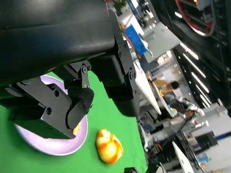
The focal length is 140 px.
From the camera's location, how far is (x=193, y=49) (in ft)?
16.843

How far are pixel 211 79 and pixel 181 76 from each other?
94.5 cm

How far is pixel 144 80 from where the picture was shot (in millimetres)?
1564

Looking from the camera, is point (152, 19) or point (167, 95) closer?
point (167, 95)

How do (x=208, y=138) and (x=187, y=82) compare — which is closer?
(x=208, y=138)

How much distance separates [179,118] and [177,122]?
12.6 centimetres

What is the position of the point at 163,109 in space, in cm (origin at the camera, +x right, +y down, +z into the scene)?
(93.5, 44.9, 288.0)

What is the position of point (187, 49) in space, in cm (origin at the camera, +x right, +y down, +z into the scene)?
(252.7, -136.6, 512.6)

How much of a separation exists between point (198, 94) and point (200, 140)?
267.1 cm

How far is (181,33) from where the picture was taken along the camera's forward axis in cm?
548.1

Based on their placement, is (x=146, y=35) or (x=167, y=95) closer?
(x=146, y=35)

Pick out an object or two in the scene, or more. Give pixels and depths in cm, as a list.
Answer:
- plate (54, 148): 29.3 cm
- loose bread (109, 146): 40.8 cm

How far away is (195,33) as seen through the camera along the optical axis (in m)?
5.070

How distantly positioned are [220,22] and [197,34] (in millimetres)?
1356

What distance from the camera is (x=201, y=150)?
279.8 cm

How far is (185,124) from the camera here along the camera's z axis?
2533mm

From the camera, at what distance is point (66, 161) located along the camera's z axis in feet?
1.005

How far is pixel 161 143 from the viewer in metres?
2.610
